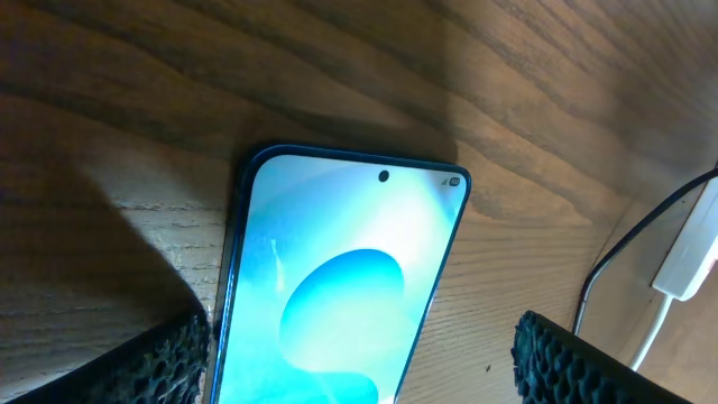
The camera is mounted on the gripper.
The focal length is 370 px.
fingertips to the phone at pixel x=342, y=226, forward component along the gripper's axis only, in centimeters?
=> 1.5 centimeters
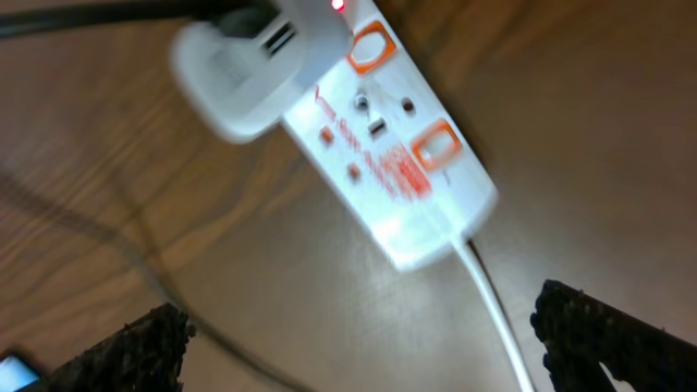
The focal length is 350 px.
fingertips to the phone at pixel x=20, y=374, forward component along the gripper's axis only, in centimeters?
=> 13.6 centimeters
